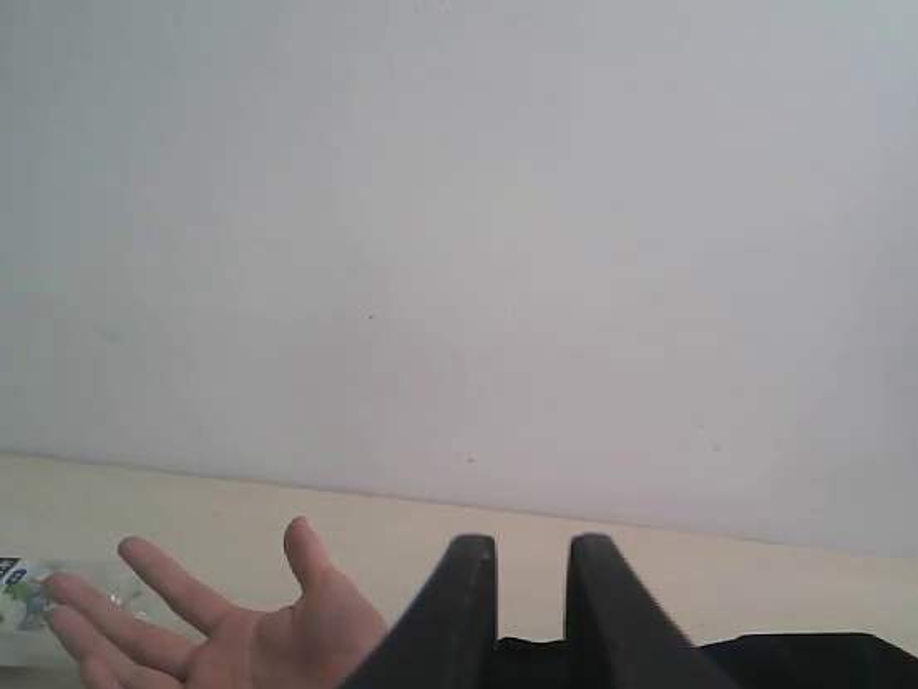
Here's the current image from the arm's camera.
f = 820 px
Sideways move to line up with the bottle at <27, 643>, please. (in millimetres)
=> 272 millimetres to the left
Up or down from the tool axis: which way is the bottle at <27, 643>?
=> down
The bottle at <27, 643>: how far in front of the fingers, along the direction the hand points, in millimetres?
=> 275 millimetres
